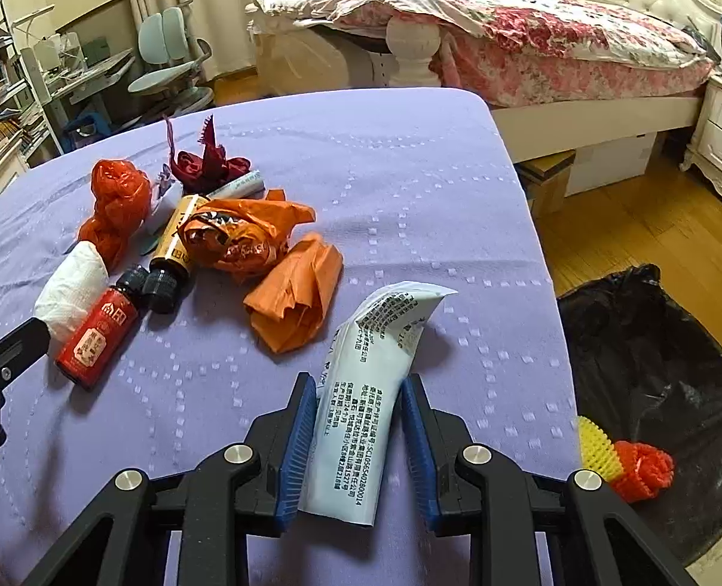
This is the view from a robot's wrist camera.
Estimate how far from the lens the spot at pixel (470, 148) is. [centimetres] 23.8 centimetres
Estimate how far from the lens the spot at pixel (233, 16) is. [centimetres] 205.3 centimetres
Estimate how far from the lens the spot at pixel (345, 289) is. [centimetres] 16.7 centimetres
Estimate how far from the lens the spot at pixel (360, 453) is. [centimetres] 10.4 centimetres
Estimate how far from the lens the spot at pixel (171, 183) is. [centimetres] 21.7 centimetres
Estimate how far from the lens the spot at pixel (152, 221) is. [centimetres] 20.7 centimetres
